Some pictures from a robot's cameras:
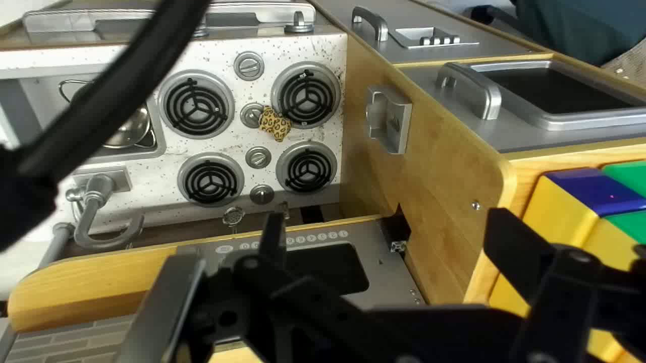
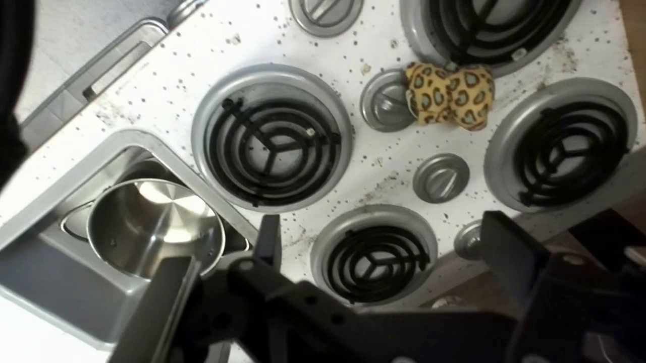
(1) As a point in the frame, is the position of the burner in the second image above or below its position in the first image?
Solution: Below
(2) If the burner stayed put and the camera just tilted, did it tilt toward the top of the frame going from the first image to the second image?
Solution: Yes
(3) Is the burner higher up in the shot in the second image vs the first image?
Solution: No
